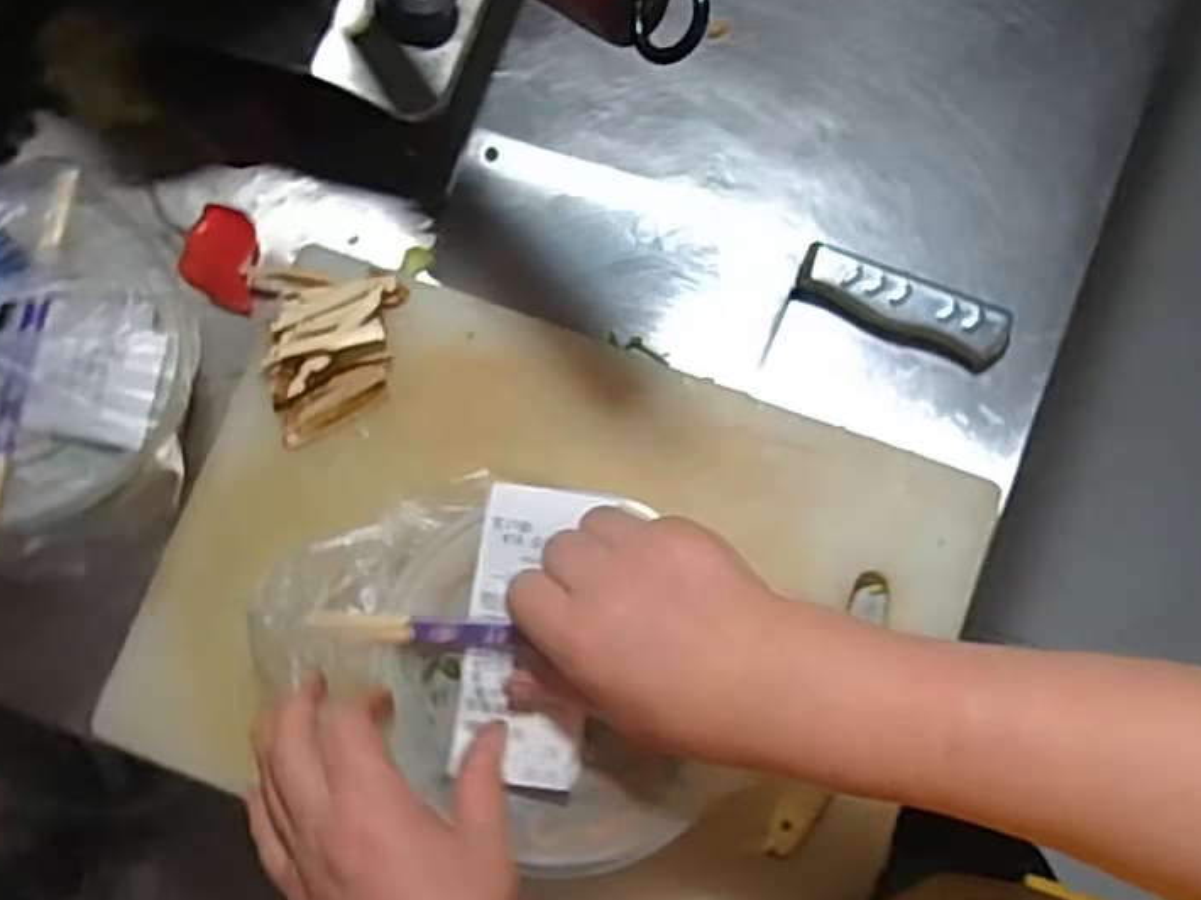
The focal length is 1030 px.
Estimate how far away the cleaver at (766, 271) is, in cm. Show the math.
Opposite edges: (459, 167), (991, 371)
Real size: about 30.4 cm
Apparent size = sqrt((991 - 459)^2 + (371 - 167)^2) = 570 px
Distance from the camera = focal length * real size / apparent size = 1030 * 30.4 / 570 = 54.9 cm
